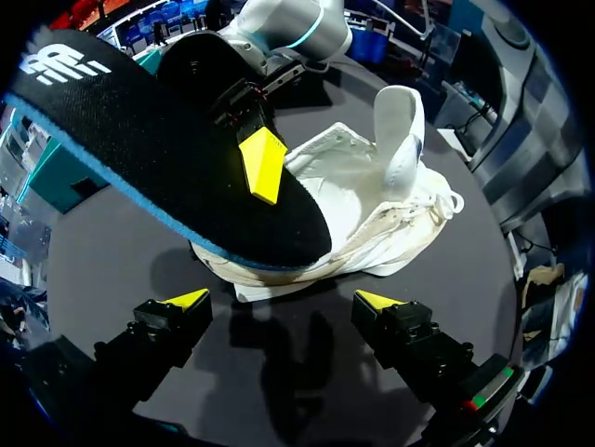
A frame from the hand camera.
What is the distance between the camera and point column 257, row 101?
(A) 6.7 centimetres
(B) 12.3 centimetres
(B)

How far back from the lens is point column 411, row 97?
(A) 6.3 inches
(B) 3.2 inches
(B)

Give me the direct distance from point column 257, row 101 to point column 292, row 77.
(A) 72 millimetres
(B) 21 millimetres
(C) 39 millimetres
(C)

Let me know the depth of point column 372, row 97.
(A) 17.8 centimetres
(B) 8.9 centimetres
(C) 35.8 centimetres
(C)

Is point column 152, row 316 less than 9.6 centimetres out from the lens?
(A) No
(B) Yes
(B)

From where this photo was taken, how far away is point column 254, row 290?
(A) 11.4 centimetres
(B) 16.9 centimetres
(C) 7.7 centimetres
(B)

